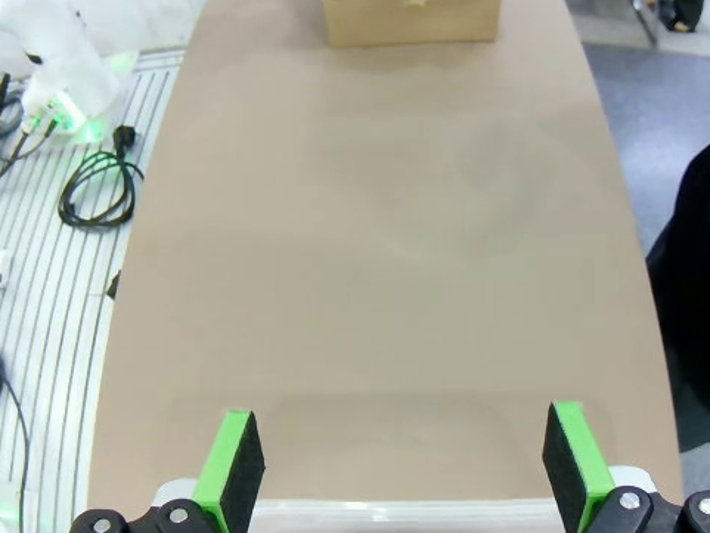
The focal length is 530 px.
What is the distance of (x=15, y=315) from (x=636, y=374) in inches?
33.96

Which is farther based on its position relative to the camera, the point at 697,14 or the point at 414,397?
the point at 697,14

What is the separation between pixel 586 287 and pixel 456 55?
14.88 inches

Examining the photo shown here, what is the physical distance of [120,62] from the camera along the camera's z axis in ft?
3.160

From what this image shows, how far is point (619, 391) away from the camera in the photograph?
0.477 meters

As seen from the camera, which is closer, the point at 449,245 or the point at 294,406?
the point at 294,406

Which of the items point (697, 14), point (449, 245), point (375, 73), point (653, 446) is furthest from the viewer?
point (697, 14)

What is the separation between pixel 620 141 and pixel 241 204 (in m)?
1.574

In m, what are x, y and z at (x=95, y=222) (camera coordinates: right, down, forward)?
(-0.411, -0.069, 0.784)

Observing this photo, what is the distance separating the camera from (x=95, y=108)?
87.9cm

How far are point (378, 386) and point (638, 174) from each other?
60.49 inches

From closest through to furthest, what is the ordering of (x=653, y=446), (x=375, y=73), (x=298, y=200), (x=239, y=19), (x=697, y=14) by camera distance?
1. (x=653, y=446)
2. (x=298, y=200)
3. (x=375, y=73)
4. (x=239, y=19)
5. (x=697, y=14)

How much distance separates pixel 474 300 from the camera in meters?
0.538

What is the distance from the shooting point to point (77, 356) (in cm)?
69.7

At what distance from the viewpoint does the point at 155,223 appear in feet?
2.038

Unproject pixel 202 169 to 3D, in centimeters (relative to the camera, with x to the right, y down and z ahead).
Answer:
(-19.1, -12.1, 65.2)

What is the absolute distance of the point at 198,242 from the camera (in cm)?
60.3

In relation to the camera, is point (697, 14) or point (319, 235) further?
point (697, 14)

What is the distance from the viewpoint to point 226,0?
32.47 inches

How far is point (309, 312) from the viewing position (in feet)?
1.805

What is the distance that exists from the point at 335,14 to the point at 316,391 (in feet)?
1.616

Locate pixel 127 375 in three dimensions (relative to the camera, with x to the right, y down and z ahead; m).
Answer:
(-0.245, 0.116, 0.536)

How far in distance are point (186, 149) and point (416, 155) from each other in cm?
29.7
